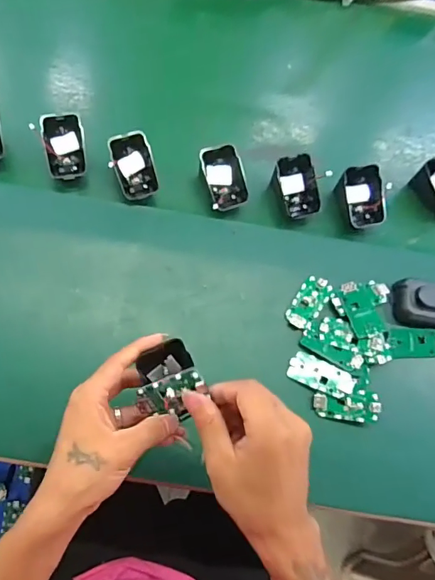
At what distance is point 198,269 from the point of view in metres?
0.505

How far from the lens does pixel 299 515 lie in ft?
1.036

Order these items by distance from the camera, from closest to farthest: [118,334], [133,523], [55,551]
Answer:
[55,551]
[118,334]
[133,523]

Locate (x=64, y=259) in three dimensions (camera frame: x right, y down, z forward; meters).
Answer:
(-0.171, -0.031, 0.486)

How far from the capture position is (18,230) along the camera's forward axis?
49.5 centimetres

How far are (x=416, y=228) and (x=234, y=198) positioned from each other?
232mm

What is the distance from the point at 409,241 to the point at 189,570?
488 mm

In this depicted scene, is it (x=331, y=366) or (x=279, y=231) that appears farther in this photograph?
(x=279, y=231)

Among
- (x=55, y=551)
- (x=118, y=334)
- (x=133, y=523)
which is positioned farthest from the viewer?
(x=133, y=523)

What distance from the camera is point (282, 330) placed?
0.500 m

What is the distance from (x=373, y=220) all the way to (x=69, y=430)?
0.428 m

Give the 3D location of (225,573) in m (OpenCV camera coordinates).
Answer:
(0.009, 0.353, 0.522)

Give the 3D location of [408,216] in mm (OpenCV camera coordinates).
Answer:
(225, -81, 609)

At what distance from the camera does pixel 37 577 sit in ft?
0.978

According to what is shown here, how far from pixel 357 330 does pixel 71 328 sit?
30.7 cm

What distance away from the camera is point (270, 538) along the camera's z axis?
0.306 m

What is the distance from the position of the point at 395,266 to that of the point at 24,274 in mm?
424

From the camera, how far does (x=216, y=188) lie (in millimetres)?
550

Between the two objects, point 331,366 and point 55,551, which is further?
point 331,366

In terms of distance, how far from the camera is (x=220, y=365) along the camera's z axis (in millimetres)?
476

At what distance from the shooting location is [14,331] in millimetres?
464

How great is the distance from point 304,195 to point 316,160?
40.7 centimetres

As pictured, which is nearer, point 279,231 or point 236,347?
point 236,347
